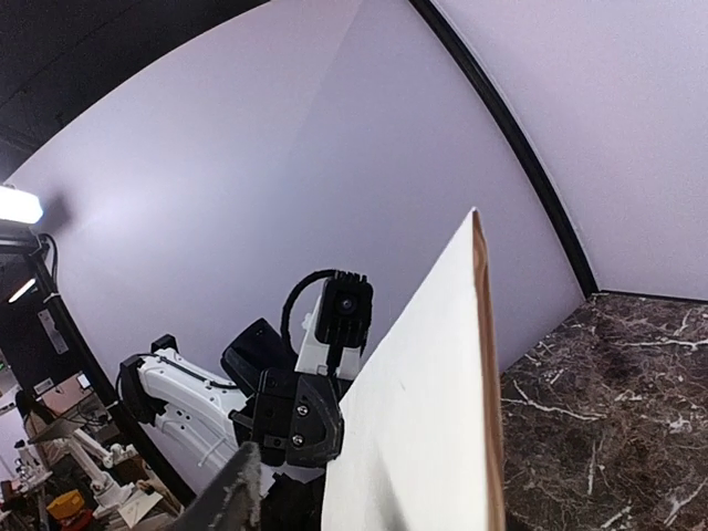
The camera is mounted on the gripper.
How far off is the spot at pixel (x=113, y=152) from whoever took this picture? The z-distance from the camera to the spot at pixel (x=113, y=152) is 64.5 centimetres.
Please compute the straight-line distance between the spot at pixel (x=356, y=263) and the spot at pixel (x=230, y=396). Between the spot at pixel (x=356, y=263) and the spot at pixel (x=230, y=396), the distance is 37.4 centimetres.
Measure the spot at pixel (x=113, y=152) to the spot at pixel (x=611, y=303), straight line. The actual distance between the spot at pixel (x=113, y=152) and the spot at pixel (x=611, y=303) is close to 105.8 centimetres.
